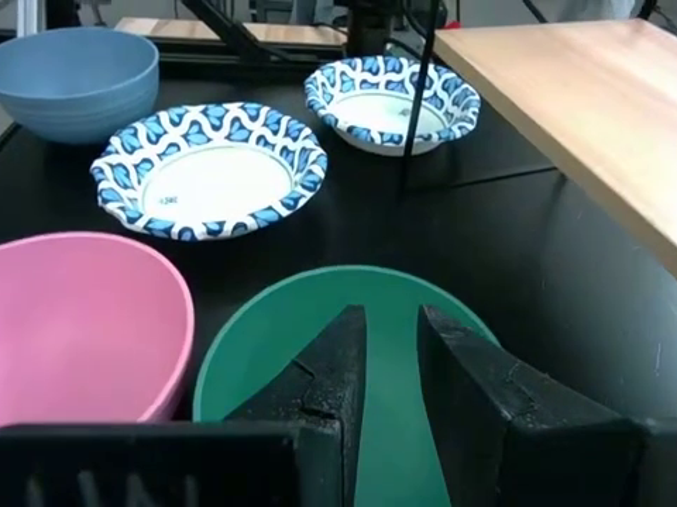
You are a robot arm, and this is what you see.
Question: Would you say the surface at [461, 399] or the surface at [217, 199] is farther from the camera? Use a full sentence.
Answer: Depth comparison of the surface at [461, 399] and the surface at [217, 199]: the farther is the surface at [217, 199].

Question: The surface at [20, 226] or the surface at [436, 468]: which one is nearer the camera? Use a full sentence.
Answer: Measured from the camera, the closer of the surface at [20, 226] and the surface at [436, 468] is the surface at [436, 468].

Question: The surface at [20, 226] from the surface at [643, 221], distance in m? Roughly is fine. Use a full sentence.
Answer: As the crow flies, the surface at [20, 226] to the surface at [643, 221] is 0.43 m.

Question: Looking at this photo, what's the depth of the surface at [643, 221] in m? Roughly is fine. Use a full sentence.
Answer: Measured from the camera, the surface at [643, 221] is 0.19 m away.

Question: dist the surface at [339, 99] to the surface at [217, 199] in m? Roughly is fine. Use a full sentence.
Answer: The surface at [339, 99] and the surface at [217, 199] sit about 0.20 m from each other.

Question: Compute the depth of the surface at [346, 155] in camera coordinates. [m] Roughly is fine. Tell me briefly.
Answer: The surface at [346, 155] is at a depth of 0.47 m.

